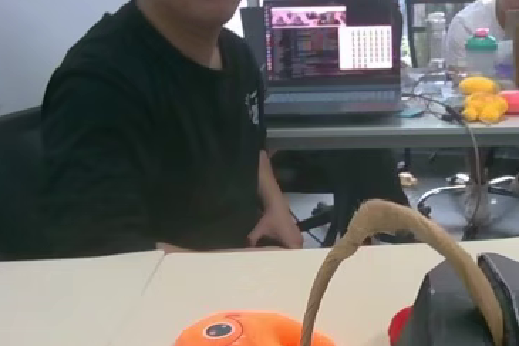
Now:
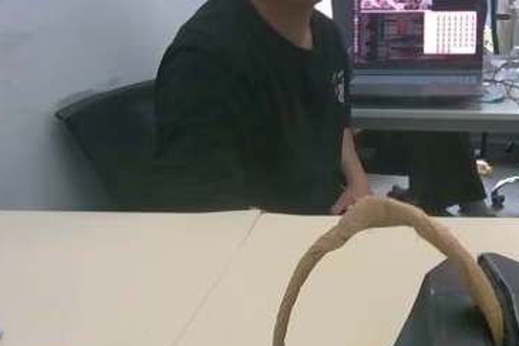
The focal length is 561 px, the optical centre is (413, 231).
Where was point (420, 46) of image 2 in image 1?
[336, 62]
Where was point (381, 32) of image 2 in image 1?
[295, 48]
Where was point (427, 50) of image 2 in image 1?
[343, 66]
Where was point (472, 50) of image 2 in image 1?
[389, 65]
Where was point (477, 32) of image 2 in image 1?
[392, 46]
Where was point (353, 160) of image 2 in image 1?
[270, 182]
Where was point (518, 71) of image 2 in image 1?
[436, 85]
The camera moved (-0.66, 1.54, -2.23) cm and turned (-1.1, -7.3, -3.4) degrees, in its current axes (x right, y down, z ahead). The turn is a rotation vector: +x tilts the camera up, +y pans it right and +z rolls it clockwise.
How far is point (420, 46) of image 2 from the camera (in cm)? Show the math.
In image 1: (336, 62)
Lens distortion: small
Without the rotation = (336, 62) rotated by (1.1, 7.3, 3.4) degrees = (418, 49)
Parallax in y = 49 - 46 = 3 px, too small to triangulate
Estimated depth ~ 127.5 cm
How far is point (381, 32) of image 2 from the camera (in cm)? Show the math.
In image 1: (295, 48)
Lens distortion: small
Without the rotation = (295, 48) rotated by (1.1, 7.3, 3.4) degrees = (379, 35)
Parallax in y = 35 - 32 = 3 px, too small to triangulate
Estimated depth ~ 127.4 cm
